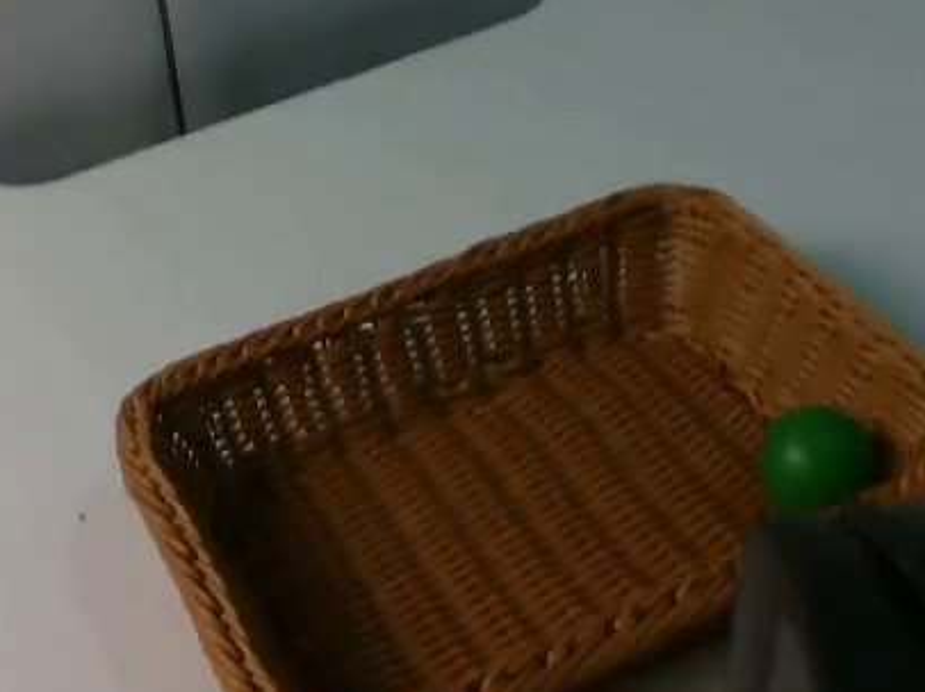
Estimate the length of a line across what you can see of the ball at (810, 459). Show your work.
Actual size ≈ 4.7 cm
Opposite edges: (759, 459), (889, 459)
Apparent size = 889 - 759 = 130 px
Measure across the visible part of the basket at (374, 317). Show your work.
Actual size ≈ 28.8 cm
Opposite edges: (183, 603), (892, 328)
Apparent size = sqrt((892 - 183)^2 + (603 - 328)^2) = 760 px
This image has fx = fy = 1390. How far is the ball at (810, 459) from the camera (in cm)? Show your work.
Depth = focal length * actual size / apparent size = 1390 * 4.7 / 130 = 50.3 cm
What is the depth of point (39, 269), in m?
0.74
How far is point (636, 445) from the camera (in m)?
0.59
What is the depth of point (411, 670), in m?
0.51
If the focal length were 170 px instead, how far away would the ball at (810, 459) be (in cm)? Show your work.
Depth = focal length * actual size / apparent size = 170 * 4.7 / 130 = 6.1 cm
